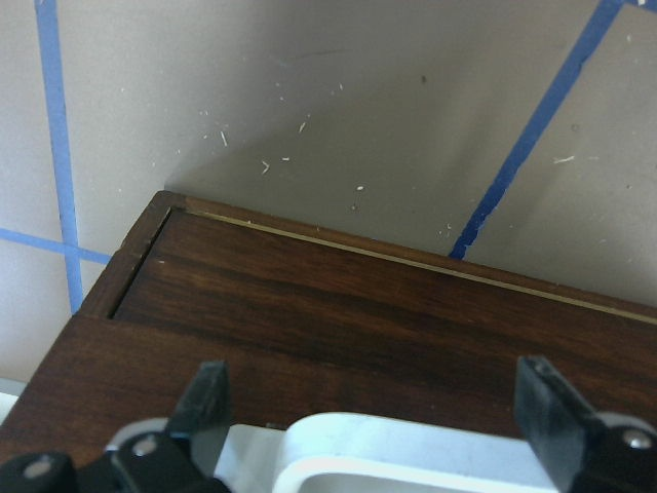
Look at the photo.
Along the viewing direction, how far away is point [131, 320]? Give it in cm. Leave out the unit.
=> 21.0
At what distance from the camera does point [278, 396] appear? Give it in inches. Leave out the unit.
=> 7.7
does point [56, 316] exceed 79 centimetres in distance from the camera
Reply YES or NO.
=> NO.
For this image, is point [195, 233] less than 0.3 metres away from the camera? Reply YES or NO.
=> YES.
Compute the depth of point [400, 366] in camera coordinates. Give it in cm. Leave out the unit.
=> 22.6
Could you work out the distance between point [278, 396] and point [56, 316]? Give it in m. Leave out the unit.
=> 0.257
